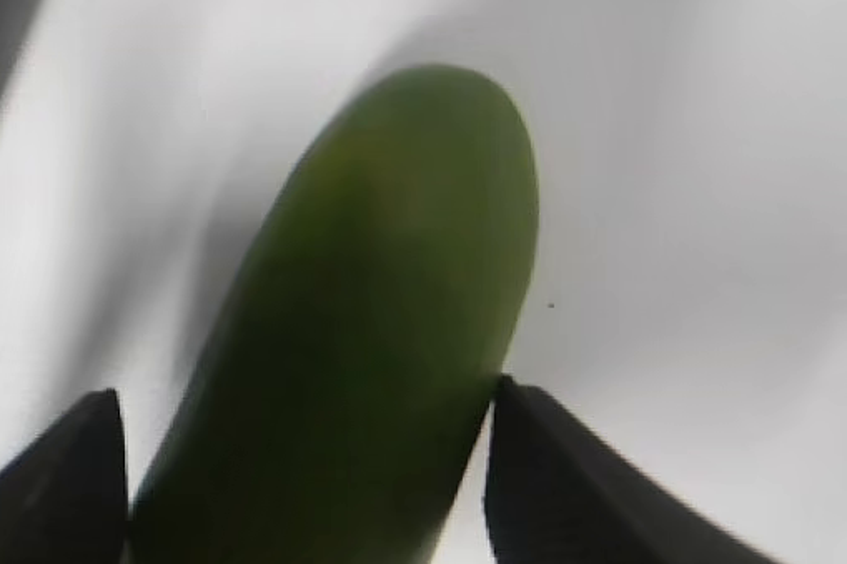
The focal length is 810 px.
whats the distance gripper tips -> the cucumber
Measure in millimeters. Number only.
Answer:
19
